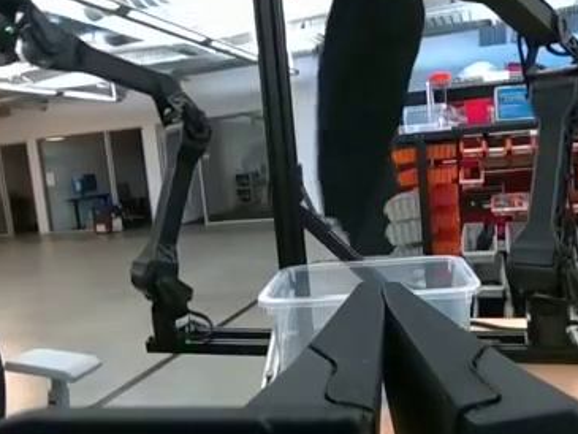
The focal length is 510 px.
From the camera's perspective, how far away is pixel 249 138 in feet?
17.929

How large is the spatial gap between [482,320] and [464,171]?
1610 mm

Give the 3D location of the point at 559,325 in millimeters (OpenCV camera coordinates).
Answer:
(367, 147, 661)

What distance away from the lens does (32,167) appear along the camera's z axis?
5.658 metres

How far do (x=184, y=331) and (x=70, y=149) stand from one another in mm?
5318

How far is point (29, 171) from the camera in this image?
5.665m

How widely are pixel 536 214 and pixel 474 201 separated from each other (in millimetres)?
1729

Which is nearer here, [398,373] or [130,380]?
[398,373]

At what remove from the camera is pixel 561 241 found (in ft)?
2.174

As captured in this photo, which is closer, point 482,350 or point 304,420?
point 304,420

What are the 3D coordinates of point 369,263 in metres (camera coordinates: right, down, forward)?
(0.119, 0.067, 0.734)

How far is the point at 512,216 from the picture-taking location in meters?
2.179

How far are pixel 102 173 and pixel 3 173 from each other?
102.9cm

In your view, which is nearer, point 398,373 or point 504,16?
point 398,373

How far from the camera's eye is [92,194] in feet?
18.726

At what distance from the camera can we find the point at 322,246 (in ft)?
2.560

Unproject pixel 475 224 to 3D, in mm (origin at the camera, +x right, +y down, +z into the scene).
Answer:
(904, 34, 2397)

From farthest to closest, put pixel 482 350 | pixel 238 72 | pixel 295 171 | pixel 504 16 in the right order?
pixel 238 72 > pixel 295 171 > pixel 504 16 > pixel 482 350

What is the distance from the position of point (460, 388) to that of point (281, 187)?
710 mm

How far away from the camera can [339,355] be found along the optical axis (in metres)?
0.071

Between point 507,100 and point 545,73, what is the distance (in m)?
1.709

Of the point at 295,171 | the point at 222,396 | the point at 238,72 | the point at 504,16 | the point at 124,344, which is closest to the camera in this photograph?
the point at 504,16

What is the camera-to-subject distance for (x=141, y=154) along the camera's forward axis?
5.646m
